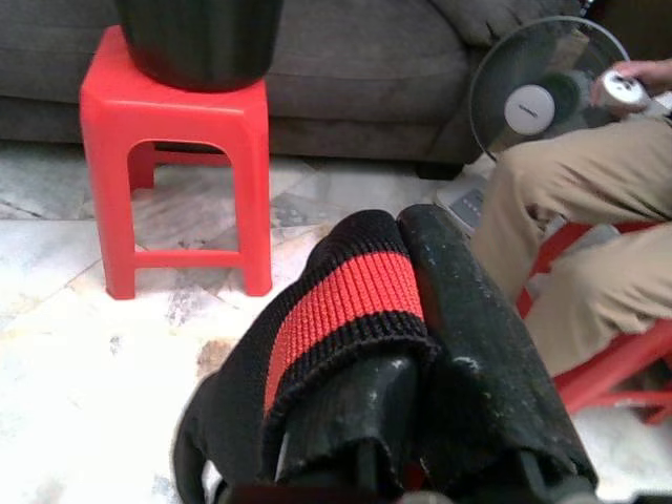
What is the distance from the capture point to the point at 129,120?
0.59m

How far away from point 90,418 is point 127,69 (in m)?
0.58

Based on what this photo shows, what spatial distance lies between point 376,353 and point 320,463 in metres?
0.02

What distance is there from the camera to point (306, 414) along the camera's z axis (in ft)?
0.25

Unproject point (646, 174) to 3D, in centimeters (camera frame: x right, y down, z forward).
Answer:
(49.2, -11.6, 67.1)

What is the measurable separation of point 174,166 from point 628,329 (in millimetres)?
1064

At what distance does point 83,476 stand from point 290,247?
0.59 m

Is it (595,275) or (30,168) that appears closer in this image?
(595,275)

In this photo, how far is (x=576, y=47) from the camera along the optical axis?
89.5 centimetres

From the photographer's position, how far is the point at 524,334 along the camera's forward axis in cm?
7.1

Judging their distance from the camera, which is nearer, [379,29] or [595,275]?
[595,275]

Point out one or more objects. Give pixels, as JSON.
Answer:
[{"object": "black garment", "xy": [347, 316]}]

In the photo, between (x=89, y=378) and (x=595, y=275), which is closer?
(x=595, y=275)

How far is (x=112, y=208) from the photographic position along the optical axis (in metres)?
0.71

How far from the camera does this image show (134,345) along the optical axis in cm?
81.7

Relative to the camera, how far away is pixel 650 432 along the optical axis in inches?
37.32

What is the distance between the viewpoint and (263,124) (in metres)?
0.64

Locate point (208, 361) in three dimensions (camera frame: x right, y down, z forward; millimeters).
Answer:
(-246, 220, 825)
